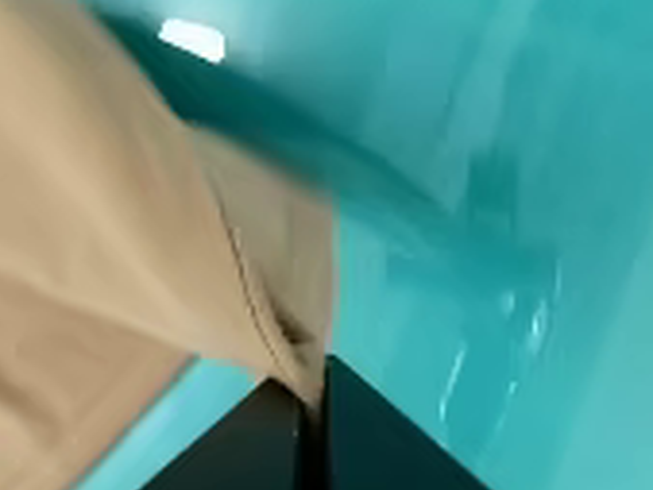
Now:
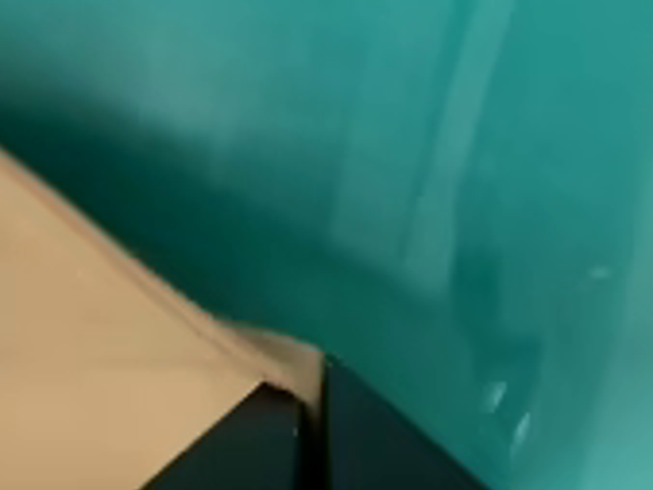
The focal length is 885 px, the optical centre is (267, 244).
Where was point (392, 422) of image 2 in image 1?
on the gripper
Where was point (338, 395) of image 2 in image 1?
on the gripper
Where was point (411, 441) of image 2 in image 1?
on the gripper
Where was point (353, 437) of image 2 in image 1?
on the gripper
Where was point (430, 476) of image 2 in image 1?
on the gripper
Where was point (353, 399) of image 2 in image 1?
on the gripper
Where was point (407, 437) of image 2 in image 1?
on the gripper
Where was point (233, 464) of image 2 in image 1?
on the gripper
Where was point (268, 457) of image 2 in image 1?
on the gripper
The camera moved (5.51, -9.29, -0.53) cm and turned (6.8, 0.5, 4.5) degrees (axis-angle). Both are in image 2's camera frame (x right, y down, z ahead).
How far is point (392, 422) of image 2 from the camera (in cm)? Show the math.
Match in image 1: it moves with the camera, so can't triangulate
Depth by eye ≈ 13.3 cm
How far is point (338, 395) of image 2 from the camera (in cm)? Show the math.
Match in image 1: it moves with the camera, so can't triangulate
Depth by eye ≈ 14.7 cm
